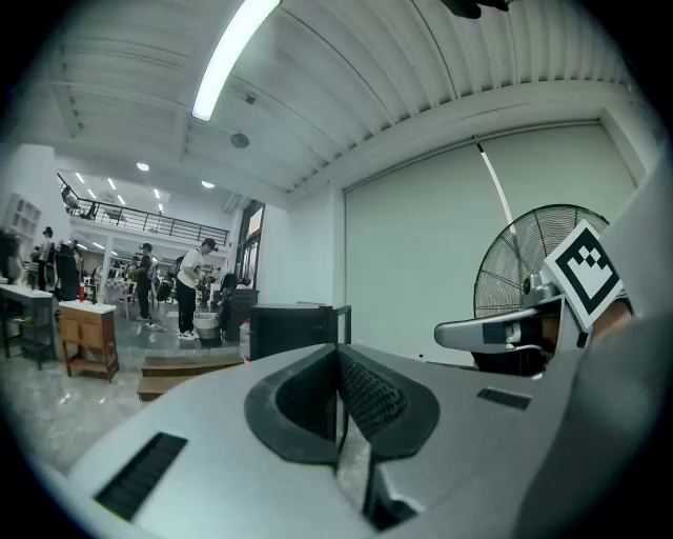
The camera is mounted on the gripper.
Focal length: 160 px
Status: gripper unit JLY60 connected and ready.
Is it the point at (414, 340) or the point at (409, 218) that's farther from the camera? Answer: the point at (409, 218)
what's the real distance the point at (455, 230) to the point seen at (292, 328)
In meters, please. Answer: 1.63 meters
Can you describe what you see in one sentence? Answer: Past a grey gripper with black textured fingers, I can see a large bright room with a few people standing on the left, a wooden cabinet, a large fan on the right and a black-and-white square marker near it.
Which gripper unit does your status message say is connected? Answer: The status message says gripper unit JLY60 is connected.
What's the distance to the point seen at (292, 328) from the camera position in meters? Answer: 0.79 meters
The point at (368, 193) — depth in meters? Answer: 2.10 meters
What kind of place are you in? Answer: I'm in a large, bright indoor space with a white ribbed ceiling and a shiny grey floor.
